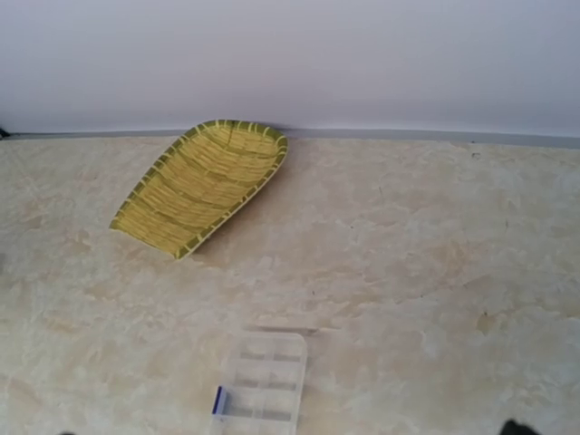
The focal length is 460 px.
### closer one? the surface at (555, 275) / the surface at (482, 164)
The surface at (555, 275).

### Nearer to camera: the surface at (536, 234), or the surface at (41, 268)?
The surface at (536, 234).

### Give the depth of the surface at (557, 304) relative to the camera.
~359 mm.

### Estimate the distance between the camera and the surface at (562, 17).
~409 mm.

